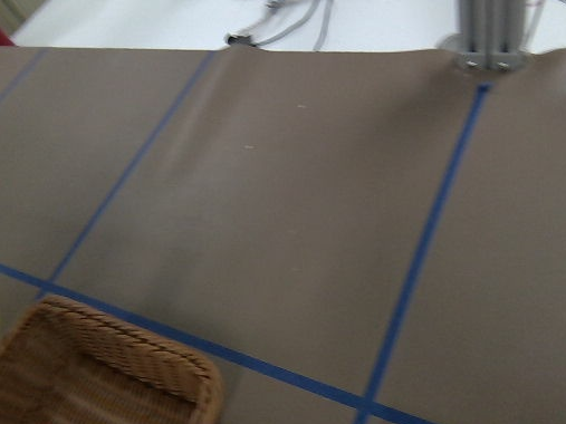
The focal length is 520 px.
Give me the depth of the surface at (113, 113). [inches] Approx. 29.9 in
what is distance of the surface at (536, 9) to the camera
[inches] Approx. 28.7 in
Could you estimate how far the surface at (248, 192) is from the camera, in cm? Approx. 57.7 cm
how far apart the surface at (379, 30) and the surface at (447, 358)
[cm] Approx. 57.8 cm
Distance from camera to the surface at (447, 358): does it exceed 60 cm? No
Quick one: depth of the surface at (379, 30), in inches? Approx. 32.2 in
